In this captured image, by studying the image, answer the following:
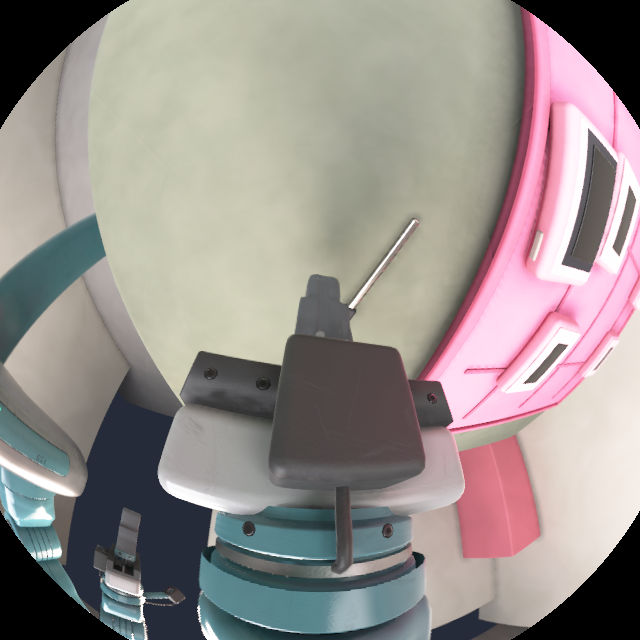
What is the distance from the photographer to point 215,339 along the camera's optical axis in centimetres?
24.3

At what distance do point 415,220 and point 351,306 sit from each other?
0.09m

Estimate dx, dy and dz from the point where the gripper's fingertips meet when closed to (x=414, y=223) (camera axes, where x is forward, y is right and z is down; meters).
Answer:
(-0.007, 0.072, -0.054)

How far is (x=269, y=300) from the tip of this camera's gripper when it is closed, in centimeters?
6.9

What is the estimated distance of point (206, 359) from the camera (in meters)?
0.07

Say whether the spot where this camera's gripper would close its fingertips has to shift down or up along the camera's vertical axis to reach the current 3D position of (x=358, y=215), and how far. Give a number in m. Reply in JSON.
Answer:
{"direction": "up", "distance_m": 0.059}

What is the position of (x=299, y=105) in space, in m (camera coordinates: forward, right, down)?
(0.101, -0.014, -0.144)

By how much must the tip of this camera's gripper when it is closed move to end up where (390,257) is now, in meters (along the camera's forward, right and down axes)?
(0.013, 0.056, -0.031)

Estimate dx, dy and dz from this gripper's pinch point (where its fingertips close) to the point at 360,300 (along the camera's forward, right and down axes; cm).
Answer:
(4.2, 3.6, 0.2)

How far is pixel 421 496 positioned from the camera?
45 mm

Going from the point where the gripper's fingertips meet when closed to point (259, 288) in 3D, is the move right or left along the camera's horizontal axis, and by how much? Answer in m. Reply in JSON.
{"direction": "left", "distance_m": 0.056}

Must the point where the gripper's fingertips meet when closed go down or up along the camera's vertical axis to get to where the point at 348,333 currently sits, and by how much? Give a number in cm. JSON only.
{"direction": "down", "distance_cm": 2.6}

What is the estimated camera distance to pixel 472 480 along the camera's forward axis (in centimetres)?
87.5

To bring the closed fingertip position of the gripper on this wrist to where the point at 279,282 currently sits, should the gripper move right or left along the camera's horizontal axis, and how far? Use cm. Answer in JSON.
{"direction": "left", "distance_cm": 3.6}

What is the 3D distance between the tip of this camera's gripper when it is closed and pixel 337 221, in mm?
57

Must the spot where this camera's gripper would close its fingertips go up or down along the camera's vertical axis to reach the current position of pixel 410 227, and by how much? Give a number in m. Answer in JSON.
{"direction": "up", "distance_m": 0.052}

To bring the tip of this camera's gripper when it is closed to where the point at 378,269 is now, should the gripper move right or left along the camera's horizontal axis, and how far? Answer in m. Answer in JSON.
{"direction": "right", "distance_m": 0.048}

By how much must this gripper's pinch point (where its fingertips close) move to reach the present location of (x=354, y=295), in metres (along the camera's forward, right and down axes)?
(0.042, 0.030, -0.002)
